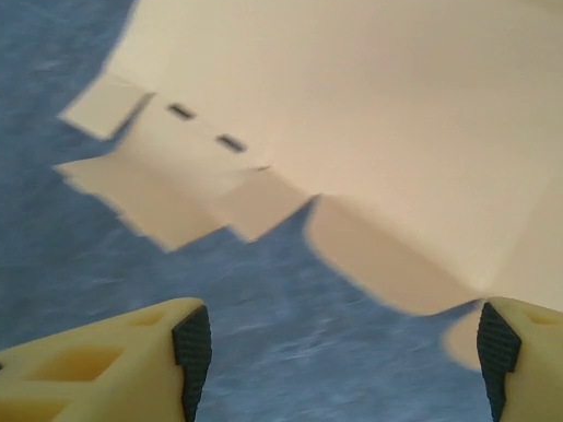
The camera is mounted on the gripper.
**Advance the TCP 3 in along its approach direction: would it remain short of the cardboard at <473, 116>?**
Yes

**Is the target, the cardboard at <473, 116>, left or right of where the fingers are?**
Right!

